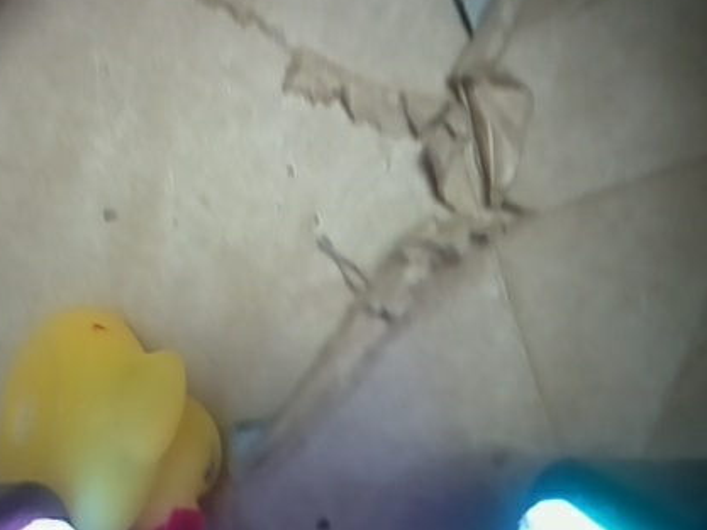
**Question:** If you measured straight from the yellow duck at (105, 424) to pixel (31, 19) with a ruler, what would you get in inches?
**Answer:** 3.0 in

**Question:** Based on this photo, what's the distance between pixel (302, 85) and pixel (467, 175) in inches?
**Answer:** 1.4 in

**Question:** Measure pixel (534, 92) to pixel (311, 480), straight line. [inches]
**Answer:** 3.3 in

